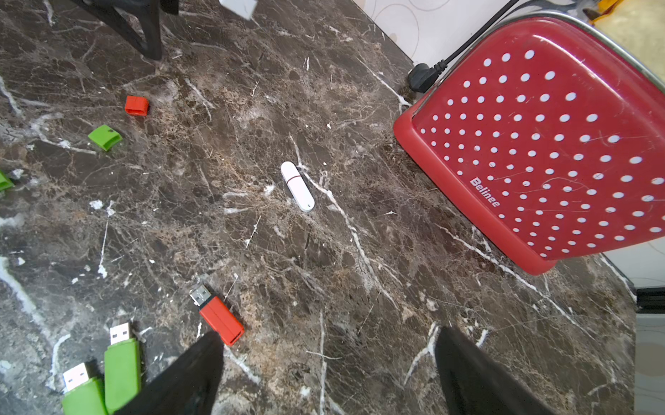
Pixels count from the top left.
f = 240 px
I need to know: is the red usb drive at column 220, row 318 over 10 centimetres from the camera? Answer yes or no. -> yes
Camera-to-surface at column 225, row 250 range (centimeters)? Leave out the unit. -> 22.9
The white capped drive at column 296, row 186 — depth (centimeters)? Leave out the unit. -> 26.7
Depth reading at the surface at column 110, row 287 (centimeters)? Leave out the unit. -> 19.3
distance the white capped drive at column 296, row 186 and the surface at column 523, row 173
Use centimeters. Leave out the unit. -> 24.5
